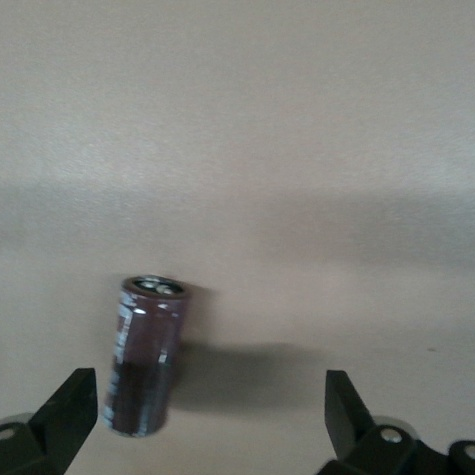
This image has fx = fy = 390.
What three-part shift, in the hand's frame, reaches the dark maroon capacitor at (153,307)? Measure in cm. Positive means right and down and forward.
(-2.2, -3.8, -0.8)
